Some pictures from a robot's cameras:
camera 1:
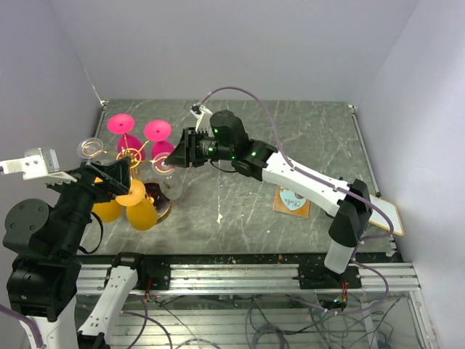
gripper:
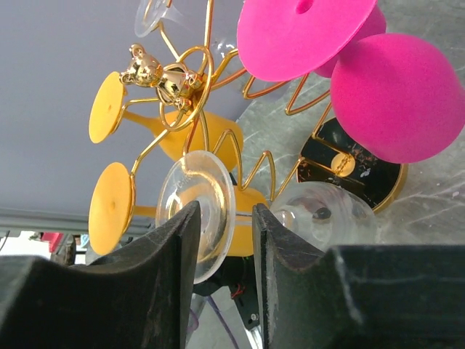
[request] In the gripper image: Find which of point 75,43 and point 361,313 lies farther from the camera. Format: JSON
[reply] {"value": "point 75,43"}
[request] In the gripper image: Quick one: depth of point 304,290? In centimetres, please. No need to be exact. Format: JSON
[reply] {"value_cm": 5}
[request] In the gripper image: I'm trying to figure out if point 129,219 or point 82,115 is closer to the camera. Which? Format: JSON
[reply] {"value": "point 129,219"}
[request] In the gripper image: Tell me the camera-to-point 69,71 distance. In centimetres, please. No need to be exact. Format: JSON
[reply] {"value_cm": 45}
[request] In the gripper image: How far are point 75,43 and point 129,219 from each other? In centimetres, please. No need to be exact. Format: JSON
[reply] {"value_cm": 36}
